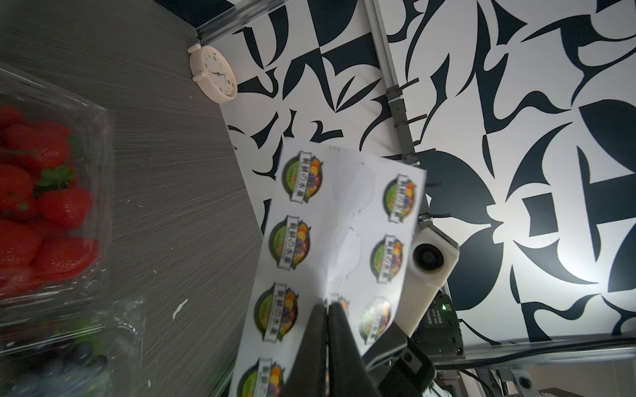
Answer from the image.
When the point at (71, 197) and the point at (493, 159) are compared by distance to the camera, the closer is the point at (71, 197).
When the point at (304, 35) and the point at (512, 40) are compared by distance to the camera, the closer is the point at (512, 40).
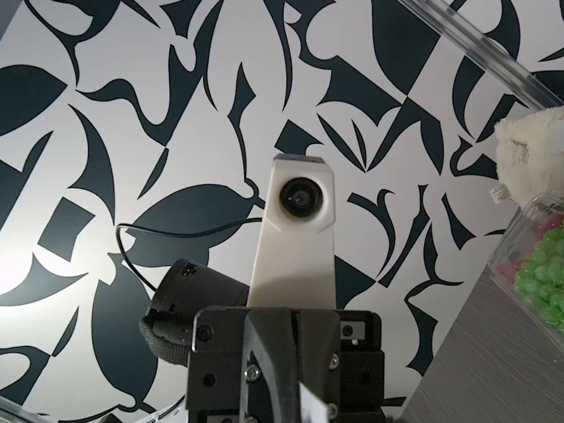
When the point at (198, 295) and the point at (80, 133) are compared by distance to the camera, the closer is the point at (198, 295).
